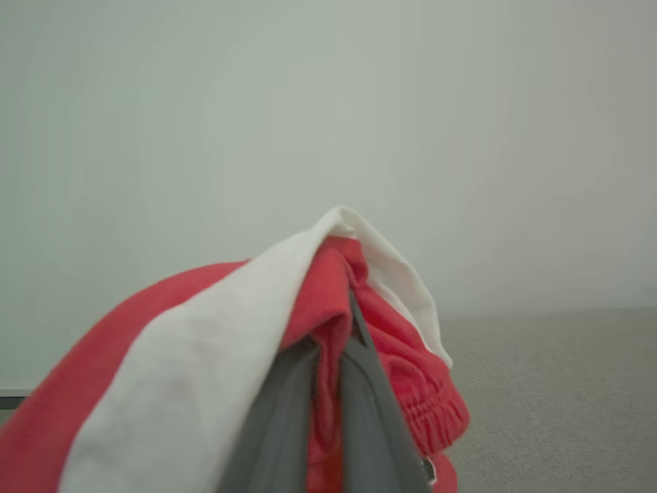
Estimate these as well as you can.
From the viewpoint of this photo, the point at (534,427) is 30.1cm away.
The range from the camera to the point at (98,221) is 70.2cm.
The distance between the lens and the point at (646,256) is 79.4cm.
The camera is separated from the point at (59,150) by 66.4cm.
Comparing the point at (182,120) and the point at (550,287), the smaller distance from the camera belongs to the point at (182,120).
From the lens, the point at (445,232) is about 75.5cm away.
